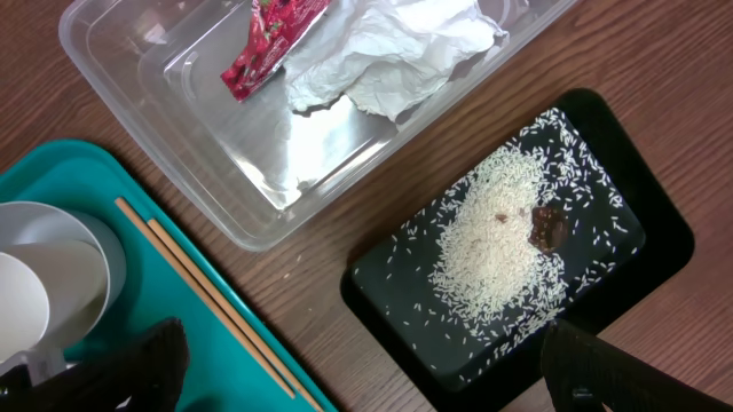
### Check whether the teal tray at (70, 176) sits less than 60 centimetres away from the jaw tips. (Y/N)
Y

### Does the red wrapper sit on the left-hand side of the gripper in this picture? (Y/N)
Y

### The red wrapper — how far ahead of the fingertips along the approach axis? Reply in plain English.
To be level with the red wrapper, the gripper must still advance 24.0 centimetres.

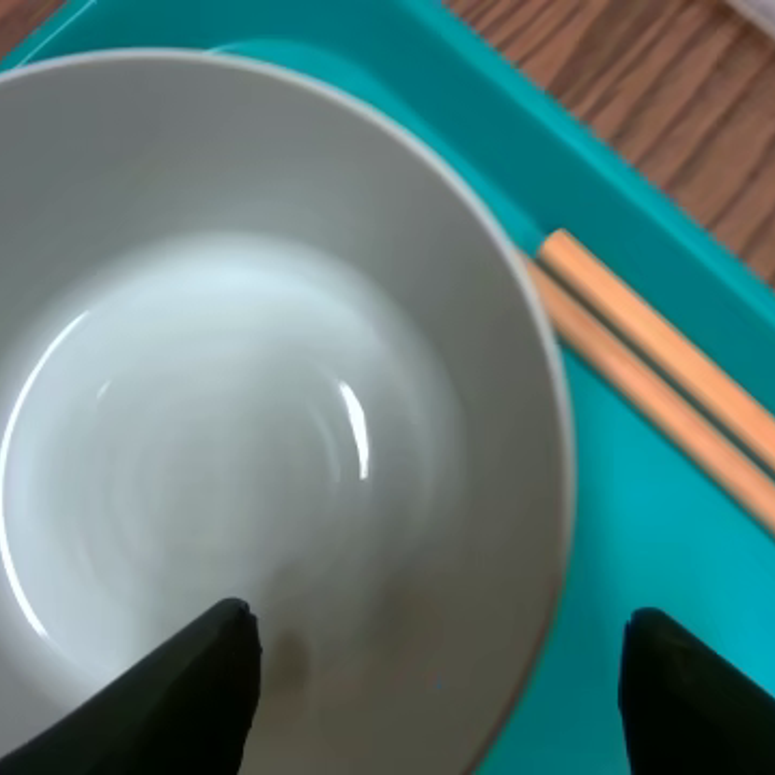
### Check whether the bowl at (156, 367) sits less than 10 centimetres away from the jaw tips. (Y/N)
Y

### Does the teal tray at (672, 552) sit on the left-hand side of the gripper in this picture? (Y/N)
N

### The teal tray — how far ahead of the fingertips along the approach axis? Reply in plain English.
To be level with the teal tray, the gripper must still advance 3.8 centimetres.

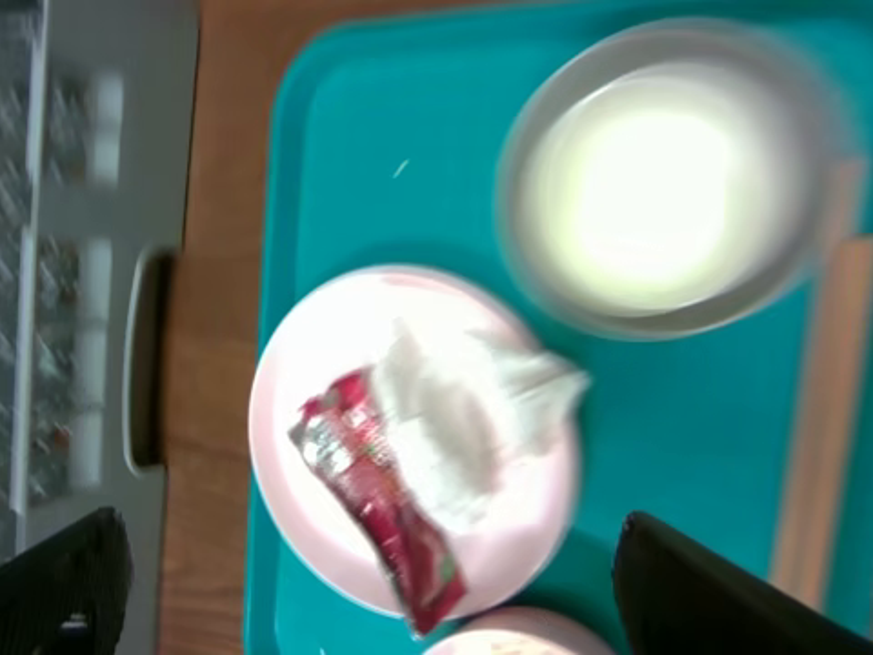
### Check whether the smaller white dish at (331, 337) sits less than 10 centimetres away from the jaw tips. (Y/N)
N

